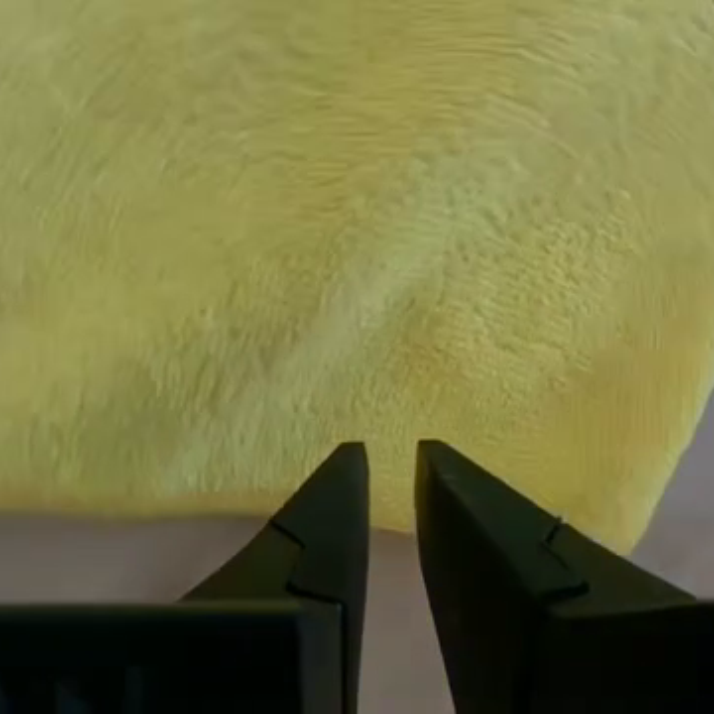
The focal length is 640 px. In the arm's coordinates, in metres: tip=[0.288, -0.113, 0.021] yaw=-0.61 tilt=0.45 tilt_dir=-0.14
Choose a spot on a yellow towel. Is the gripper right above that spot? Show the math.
Yellow towel: at (119, 246)
Going straight down, the gripper lands at: (316, 435)
Gap right in the picture ~ -0.037 m
Gap up in the picture ~ 0.040 m
Picture right, in the arm's axes = (cos(yaw), sin(yaw)) = (cos(-0.61), sin(-0.61)) = (0.820, -0.573)
Picture up, in the arm's axes = (-sin(yaw), cos(yaw)) = (0.573, 0.820)
Move = gap right * picture right + gap up * picture up = -0.037 * (0.820, -0.573) + 0.040 * (0.573, 0.820) = (-0.007, 0.054) m
New position = tip + move = (0.288, -0.113) + (-0.007, 0.054) = (0.281, -0.059) m
Length of the move = sqrt((-0.007)**2 + 0.054**2) = 0.054 m
Lined up (within 0.02 m)? 0.054 >= 0.02, so no
